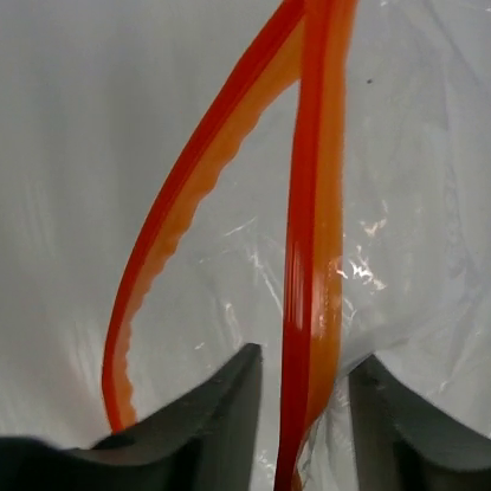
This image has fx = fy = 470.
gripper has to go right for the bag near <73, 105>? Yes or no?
No

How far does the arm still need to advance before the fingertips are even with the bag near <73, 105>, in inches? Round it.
3 inches

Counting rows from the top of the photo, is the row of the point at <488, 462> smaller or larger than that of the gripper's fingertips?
Larger

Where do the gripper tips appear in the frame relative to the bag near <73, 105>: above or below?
Below

